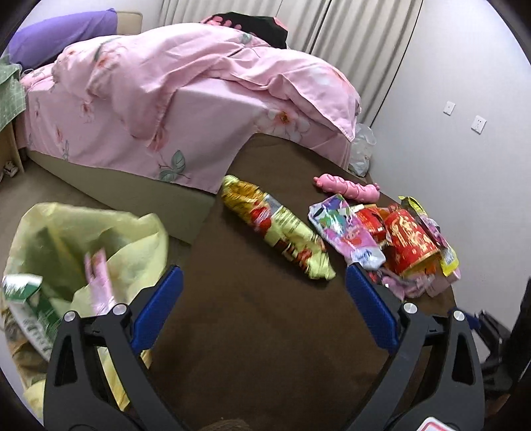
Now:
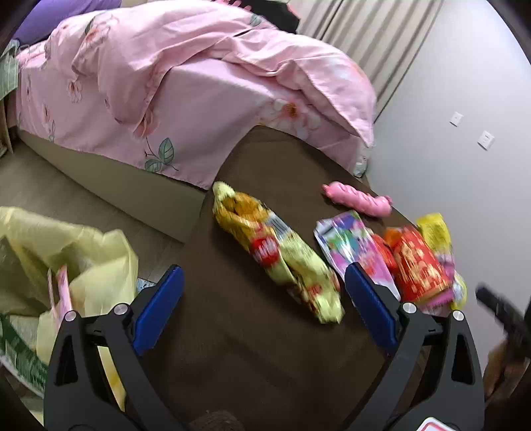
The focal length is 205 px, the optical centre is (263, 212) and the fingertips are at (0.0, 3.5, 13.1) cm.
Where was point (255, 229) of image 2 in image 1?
[254, 203]
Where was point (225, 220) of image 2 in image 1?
[231, 200]
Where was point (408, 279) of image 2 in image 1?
[407, 245]
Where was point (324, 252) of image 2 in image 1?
[317, 228]
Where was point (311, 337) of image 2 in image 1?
[306, 291]
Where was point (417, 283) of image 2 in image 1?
[417, 247]
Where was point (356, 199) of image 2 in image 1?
[344, 186]
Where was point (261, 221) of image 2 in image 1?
[259, 200]
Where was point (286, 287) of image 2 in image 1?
[279, 248]
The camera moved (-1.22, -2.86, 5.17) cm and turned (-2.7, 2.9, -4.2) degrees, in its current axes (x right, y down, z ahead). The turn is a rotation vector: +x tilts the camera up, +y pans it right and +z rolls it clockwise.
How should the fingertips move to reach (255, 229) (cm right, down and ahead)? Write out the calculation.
Match in image 1: (254, 203)
Lens distortion: small
With the camera's turn undone = (254, 203) rotated by (2.7, -2.9, 4.2) degrees = (245, 192)
Parallax in y = 192 - 229 = -37 px
Pixels from centre = 192 - 212 = -20 px
Depth = (focal length * move down - pixels from centre * move ahead) / parallax = (205 * (-2.86) - (-20) * 5.17) / (-37) = (-586.3 - (-103.4)) / (-37) = -482.9 / (-37) = 13.1 cm
Right of the camera = (x - centre x) * depth / focal length = (255 - 263) * 13.1 / 205 = -0.5 cm
Down from the camera = (y - centre y) * depth / focal length = (229 - 212) * 13.1 / 205 = 1.1 cm
From the fingertips = (right, down, depth) - fingertips = (-0.5, 1.1, 13.1) - (0.0, 3.5, 13.1) = (-0.5, -2.4, 0.0) cm
Is that point where the fingertips would close? no
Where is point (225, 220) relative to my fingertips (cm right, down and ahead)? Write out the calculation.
Match in image 1: (231, 200)
Lens distortion: small
With the camera's turn undone = (231, 200) rotated by (2.7, -2.9, 4.2) degrees = (221, 187)
Parallax in y = 187 - 220 = -33 px
Pixels from centre = 187 - 212 = -25 px
Depth = (focal length * move down - pixels from centre * move ahead) / parallax = (205 * (-2.86) - (-25) * 5.17) / (-33) = (-586.3 - (-129.25)) / (-33) = -457.05 / (-33) = 13.8 cm
Right of the camera = (x - centre x) * depth / focal length = (225 - 263) * 13.8 / 205 = -2.6 cm
Down from the camera = (y - centre y) * depth / focal length = (220 - 212) * 13.8 / 205 = 0.5 cm
From the fingertips = (right, down, depth) - fingertips = (-2.6, 0.5, 13.8) - (0.0, 3.5, 13.1) = (-2.6, -3.0, 0.7) cm
Is that point where the fingertips would close? no
